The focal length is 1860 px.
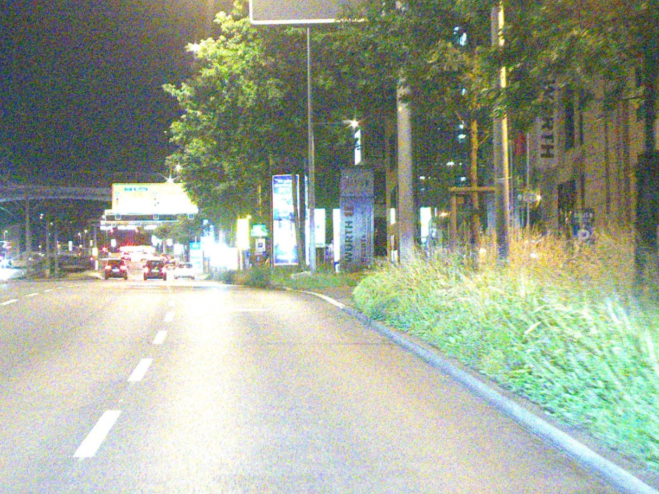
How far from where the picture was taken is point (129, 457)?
40.2 feet

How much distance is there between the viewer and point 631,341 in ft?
45.3

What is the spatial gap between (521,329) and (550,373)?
3664mm

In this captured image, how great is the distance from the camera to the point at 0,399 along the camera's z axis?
16.2 meters

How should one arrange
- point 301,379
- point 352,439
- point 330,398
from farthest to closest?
point 301,379 → point 330,398 → point 352,439

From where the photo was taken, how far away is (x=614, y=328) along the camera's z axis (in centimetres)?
1430

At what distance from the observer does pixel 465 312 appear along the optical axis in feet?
71.9

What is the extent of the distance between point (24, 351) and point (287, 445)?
10.1m

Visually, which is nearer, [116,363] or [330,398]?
[330,398]

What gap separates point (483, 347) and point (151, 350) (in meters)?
5.61

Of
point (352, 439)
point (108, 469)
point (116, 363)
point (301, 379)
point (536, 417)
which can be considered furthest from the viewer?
point (116, 363)

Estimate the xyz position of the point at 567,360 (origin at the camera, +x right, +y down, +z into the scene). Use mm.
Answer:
(1954, 929, 15315)

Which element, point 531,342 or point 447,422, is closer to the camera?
point 447,422

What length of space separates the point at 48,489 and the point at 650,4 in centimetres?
704

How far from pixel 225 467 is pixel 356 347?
40.4ft

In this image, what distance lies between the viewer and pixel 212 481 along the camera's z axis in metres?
11.2

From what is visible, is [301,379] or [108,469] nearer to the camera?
[108,469]

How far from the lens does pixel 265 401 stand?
16359 mm

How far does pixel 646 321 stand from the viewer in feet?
43.9

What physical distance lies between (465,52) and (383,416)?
1164 centimetres

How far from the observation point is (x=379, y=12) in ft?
90.3

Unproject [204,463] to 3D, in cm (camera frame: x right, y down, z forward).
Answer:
(-82, 141, 1216)

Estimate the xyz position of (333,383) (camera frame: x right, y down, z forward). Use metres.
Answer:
(0.04, 1.33, 18.27)
